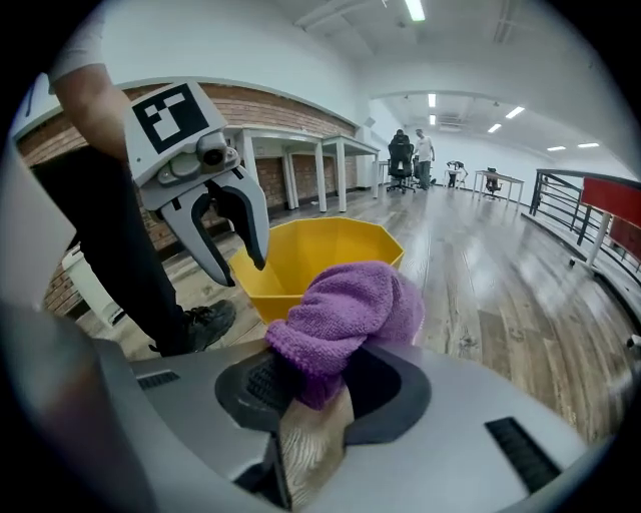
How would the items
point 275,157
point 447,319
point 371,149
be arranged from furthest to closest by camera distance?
point 371,149 > point 275,157 > point 447,319

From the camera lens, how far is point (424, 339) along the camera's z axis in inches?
13.07

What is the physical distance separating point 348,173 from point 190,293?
3091 millimetres

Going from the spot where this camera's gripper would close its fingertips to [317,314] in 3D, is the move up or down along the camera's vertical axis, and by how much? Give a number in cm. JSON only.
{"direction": "up", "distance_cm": 2.2}

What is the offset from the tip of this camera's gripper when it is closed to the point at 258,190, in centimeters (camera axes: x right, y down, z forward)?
(-6.6, -12.8, 4.7)

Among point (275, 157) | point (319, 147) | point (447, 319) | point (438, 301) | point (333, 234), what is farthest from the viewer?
point (275, 157)

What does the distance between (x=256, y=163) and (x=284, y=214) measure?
61.9 centimetres

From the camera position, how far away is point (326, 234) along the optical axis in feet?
0.998

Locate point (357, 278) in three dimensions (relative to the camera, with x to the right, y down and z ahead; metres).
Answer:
(0.020, 0.013, 0.092)

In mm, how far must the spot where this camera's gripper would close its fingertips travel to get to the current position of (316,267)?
218

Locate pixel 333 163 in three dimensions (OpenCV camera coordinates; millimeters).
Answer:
(151, -1574, 2293)

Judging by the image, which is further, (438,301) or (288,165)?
(288,165)

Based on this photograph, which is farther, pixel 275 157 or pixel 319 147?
pixel 275 157

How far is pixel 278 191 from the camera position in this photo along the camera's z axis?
1.661m

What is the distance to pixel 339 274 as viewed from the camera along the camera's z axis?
0.099 metres

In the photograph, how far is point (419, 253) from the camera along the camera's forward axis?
0.706 metres

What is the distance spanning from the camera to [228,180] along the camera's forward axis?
130mm

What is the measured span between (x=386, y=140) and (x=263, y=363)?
16.560 feet

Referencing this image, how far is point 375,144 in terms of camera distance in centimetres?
303.6

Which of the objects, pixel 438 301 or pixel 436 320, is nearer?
pixel 436 320

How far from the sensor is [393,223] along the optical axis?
112.8 centimetres

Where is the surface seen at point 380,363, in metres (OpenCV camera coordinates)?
(0.028, 0.052, 0.064)

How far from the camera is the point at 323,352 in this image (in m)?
0.065

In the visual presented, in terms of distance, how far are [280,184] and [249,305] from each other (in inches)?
61.97

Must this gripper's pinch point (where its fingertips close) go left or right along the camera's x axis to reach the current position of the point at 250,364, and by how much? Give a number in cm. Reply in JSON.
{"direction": "left", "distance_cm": 2.6}

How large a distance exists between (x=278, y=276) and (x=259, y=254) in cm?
14.7
